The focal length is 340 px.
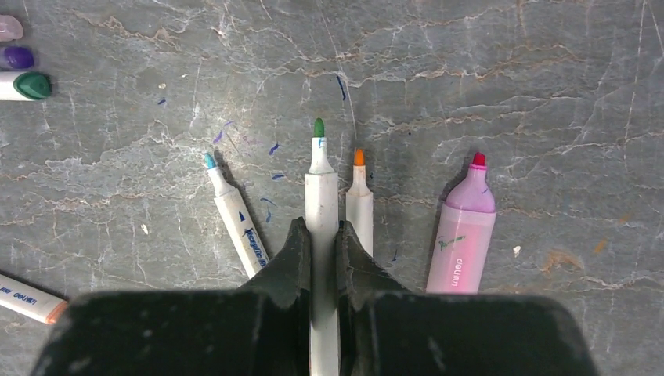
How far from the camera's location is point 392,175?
0.161 m

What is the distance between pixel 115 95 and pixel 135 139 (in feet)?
0.072

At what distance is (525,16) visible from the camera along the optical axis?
0.463 feet

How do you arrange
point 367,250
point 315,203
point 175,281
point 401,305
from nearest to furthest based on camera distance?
point 401,305 < point 315,203 < point 367,250 < point 175,281

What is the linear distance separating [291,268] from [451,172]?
0.327ft

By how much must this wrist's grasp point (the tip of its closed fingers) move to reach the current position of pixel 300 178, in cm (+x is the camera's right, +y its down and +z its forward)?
(-1.3, -2.2, 1.5)

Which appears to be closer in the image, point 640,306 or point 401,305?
point 401,305

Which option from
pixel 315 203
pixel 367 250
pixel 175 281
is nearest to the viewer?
pixel 315 203

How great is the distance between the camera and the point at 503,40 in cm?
14.4

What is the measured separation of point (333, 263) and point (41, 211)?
0.579 ft

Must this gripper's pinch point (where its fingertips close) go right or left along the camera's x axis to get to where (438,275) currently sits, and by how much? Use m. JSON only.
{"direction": "right", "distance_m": 0.053}

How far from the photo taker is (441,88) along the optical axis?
0.150 meters

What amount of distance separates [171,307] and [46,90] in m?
0.187

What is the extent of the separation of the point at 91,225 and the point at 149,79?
8.6 centimetres

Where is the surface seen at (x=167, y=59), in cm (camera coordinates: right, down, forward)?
(-7.6, -6.0, 15.7)

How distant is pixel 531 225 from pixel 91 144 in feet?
0.725

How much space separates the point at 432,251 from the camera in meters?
0.169

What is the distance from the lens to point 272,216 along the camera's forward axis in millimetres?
171

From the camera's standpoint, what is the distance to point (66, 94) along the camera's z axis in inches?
6.47

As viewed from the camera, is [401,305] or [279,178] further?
[279,178]

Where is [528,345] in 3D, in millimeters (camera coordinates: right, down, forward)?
(18, 14, 31)

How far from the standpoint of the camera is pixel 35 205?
180 millimetres

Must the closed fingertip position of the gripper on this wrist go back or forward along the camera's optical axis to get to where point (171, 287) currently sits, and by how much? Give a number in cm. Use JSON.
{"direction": "forward", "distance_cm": 3.5}

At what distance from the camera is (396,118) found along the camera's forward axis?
0.508 ft

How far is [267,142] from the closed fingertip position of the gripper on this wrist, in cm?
5.0

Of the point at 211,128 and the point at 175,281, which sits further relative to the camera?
the point at 175,281

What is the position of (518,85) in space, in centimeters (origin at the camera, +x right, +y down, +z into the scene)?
(8.3, -4.5, 14.8)
